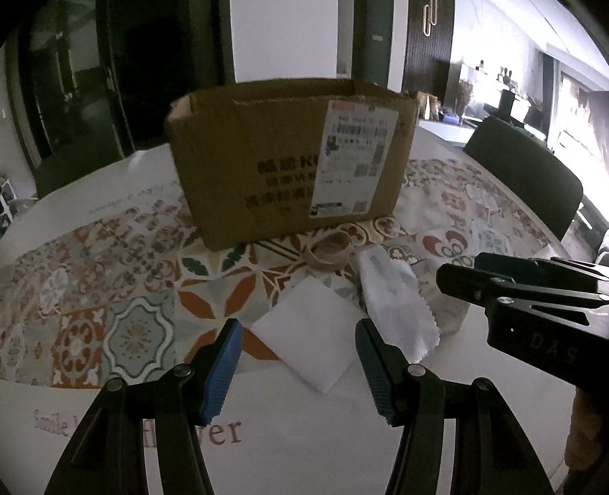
Prompt: Kindly provide the distance between the folded white square cloth seen at 316,337 and pixel 294,221. Answer in meters. Answer in JSON.
Response: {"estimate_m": 0.125}

Prompt: Kindly provide the distance between pixel 96,328 and the cardboard box seen at 290,162. Answer in meters. Answer in JSON.
Response: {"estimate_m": 0.268}

Prompt: Kindly provide the distance between pixel 252,351 and pixel 253,412. Answer in meters. Answer in JSON.
Response: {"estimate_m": 0.051}

Prompt: Kindly provide the distance between pixel 468,360 and pixel 368,277. Answer in meters. Answer in JSON.
Response: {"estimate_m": 0.127}

Prompt: Find the distance between the folded white square cloth seen at 316,337 and the camera. Answer in meters. Answer in JSON.
Response: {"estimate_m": 0.193}

Prompt: How far into the scene is the cardboard box seen at 290,162, counting from the camera? Answer in meters. Answer in JSON.
Response: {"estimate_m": 0.208}

Prompt: Which is closer: pixel 252,351, pixel 294,221? Answer in JSON.
Response: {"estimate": "pixel 252,351"}

Prompt: What distance separates pixel 368,277 from the camera? Answer in meters. Answer in JSON.
Response: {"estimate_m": 0.214}

